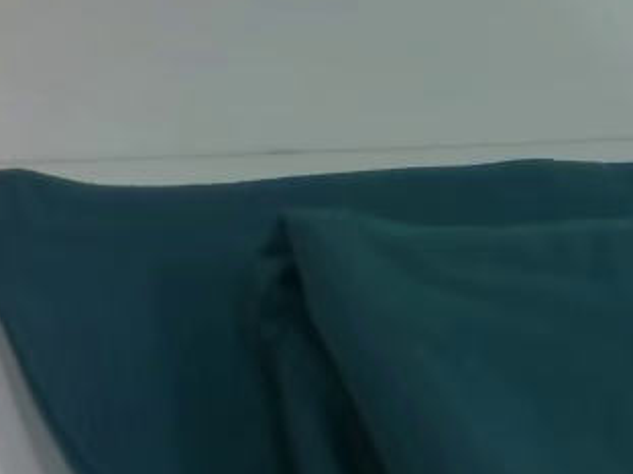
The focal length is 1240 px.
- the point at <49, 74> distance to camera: 395 mm.
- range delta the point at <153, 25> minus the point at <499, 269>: 85 mm.
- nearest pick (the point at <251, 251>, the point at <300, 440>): The point at <300, 440>.
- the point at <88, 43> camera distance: 416 mm.
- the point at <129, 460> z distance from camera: 263 mm.
